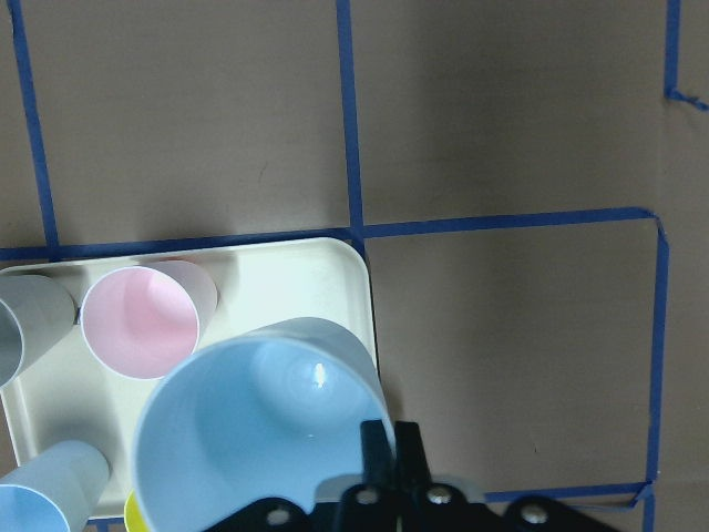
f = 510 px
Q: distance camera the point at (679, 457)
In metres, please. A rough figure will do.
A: The point at (679, 457) appears at a camera distance of 0.45 metres.
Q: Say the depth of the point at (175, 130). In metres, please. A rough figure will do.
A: From where the picture was taken, the point at (175, 130) is about 0.40 metres away.
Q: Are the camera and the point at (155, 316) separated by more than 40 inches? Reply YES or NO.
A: NO
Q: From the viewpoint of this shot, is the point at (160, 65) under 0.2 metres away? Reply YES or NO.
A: NO
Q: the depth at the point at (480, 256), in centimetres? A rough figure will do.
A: The camera sees the point at (480, 256) at a depth of 42 centimetres.
